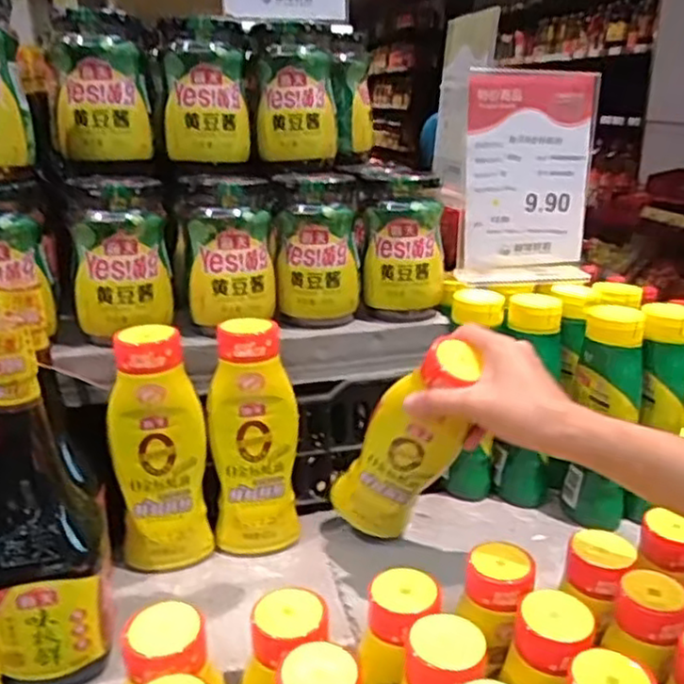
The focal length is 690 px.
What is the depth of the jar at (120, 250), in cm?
62.8
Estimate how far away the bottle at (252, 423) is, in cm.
63.6
